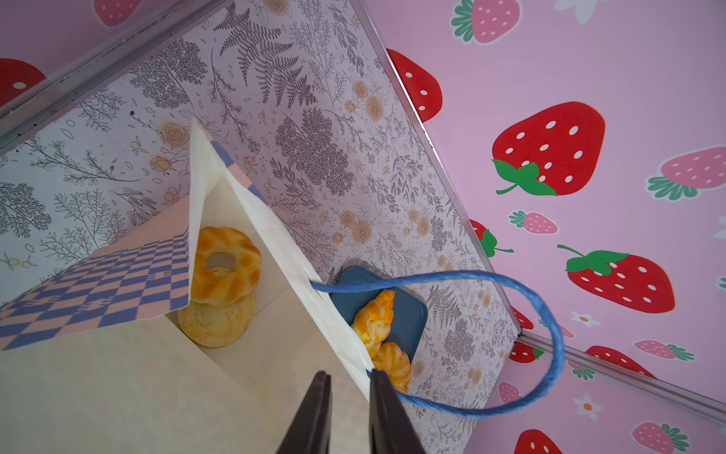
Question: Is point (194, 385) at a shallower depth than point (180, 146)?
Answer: yes

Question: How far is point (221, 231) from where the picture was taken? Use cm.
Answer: 33.5

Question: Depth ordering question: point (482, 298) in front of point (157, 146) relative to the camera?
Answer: no

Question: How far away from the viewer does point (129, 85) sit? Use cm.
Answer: 29.7

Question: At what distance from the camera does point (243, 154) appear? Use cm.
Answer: 36.5

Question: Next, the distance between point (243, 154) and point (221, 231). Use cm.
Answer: 10.8

